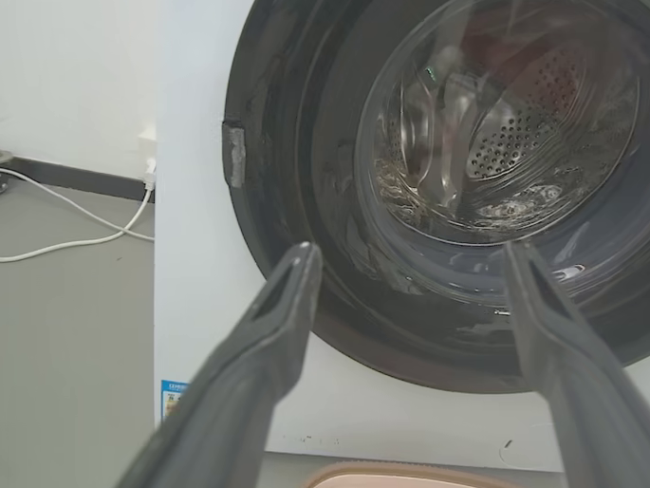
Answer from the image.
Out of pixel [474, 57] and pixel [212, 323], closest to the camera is pixel [474, 57].
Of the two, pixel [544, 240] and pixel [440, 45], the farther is pixel [544, 240].
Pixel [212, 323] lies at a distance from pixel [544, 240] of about 36.0 centimeters.
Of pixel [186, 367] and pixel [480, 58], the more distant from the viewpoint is pixel [186, 367].
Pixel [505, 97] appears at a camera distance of 41.4 centimeters.
